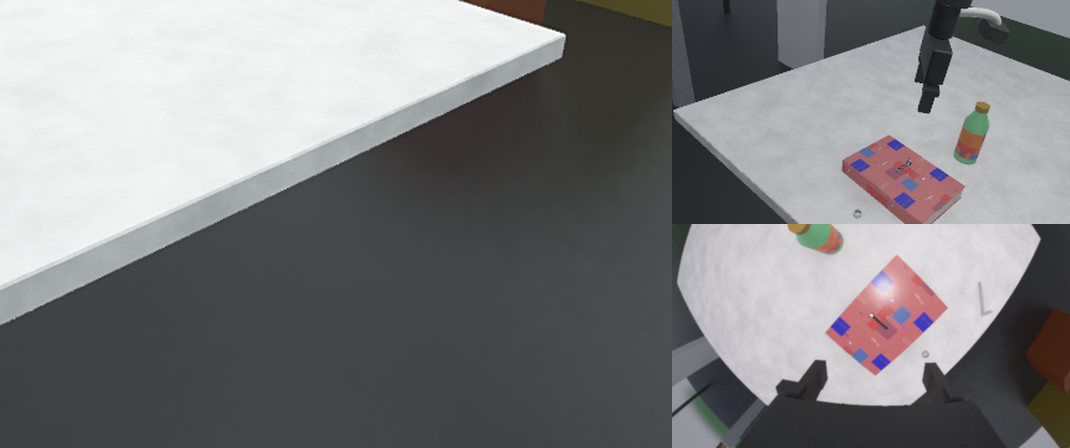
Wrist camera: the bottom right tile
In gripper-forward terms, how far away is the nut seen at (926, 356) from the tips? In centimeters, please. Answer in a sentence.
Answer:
Projected onto the approach axis, the distance from the fingertips to the nut seen at (926, 356) comes to 20.4 centimeters.
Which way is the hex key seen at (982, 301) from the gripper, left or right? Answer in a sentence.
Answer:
Relative to my fingers, the hex key seen at (982, 301) is on my right.
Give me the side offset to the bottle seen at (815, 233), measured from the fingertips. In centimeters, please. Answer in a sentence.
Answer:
Lining my fingers up with the bottle seen at (815, 233) takes a sideways move of 8.4 centimeters left.
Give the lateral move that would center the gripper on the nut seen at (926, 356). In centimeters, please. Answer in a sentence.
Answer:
The lateral offset of the nut seen at (926, 356) from the gripper fingertips is 11.4 centimeters right.
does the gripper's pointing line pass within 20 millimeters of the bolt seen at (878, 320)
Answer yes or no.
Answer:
yes
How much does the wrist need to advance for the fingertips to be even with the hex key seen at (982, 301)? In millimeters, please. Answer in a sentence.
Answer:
Ignoring sideways offset, the hex key seen at (982, 301) is ahead of the fingertips along the approach axis by 189 millimeters.
